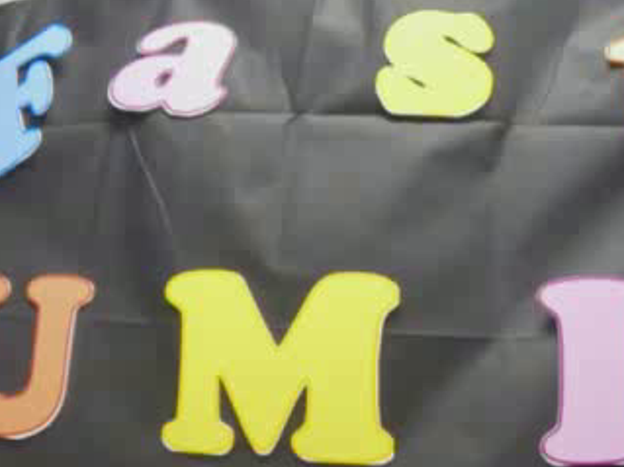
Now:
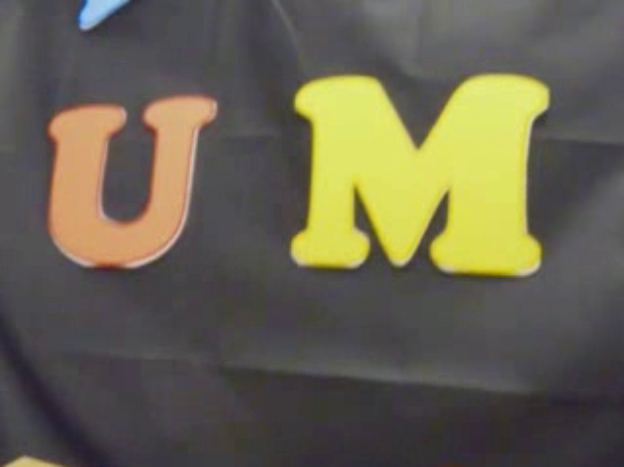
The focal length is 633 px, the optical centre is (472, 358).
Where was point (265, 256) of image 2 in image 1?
[137, 441]
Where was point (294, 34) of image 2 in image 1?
[167, 218]
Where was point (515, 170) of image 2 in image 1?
[368, 368]
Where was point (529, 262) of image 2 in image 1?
[383, 454]
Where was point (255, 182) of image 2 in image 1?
[127, 368]
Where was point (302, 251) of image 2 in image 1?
[171, 438]
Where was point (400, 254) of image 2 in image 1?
[262, 445]
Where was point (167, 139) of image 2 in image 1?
[47, 316]
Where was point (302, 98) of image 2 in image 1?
[172, 288]
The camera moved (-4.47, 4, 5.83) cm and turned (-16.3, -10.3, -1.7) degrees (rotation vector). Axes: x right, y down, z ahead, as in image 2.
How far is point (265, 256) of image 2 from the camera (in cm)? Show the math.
Match in image 1: (137, 441)
Lens distortion: too large to triangulate
Depth ≈ 85.5 cm
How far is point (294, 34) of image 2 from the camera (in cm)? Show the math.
Match in image 1: (167, 218)
Lens distortion: too large to triangulate
Depth ≈ 79.9 cm
